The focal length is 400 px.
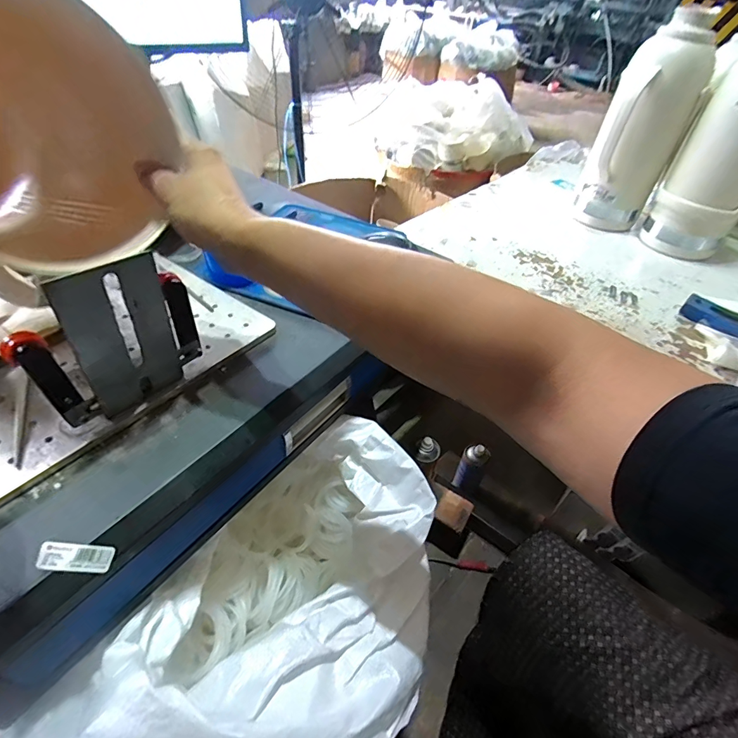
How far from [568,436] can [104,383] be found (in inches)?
13.07

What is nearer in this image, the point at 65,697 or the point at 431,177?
the point at 65,697

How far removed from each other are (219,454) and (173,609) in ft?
0.450

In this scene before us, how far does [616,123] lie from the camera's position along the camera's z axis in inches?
33.05

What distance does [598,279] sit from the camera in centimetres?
74.7

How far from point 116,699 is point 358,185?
136.8 centimetres

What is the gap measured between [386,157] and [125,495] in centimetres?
165.6

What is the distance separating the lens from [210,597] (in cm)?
40.6

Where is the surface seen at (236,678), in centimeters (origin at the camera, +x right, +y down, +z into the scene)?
(-10.5, 24.5, 31.6)

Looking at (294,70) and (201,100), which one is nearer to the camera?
(294,70)

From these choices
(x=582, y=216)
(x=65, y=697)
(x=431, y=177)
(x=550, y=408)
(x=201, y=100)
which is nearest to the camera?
(x=550, y=408)

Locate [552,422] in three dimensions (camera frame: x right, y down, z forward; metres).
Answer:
(0.103, 0.030, 0.222)

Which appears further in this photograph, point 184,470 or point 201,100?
point 201,100

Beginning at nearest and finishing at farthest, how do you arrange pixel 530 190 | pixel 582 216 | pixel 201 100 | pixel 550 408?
pixel 550 408 → pixel 582 216 → pixel 530 190 → pixel 201 100

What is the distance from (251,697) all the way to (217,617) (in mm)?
114

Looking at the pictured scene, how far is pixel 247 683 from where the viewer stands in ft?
1.023

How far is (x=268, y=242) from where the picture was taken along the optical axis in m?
0.282

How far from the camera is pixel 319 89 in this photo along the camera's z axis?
5.679 ft

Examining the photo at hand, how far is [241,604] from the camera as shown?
1.363ft

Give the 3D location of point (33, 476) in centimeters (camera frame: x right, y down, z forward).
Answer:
(-24.9, 8.1, 30.9)

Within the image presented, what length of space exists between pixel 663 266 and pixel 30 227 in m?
1.049

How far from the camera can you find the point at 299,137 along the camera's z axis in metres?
1.493

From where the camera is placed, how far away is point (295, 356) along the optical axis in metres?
0.427
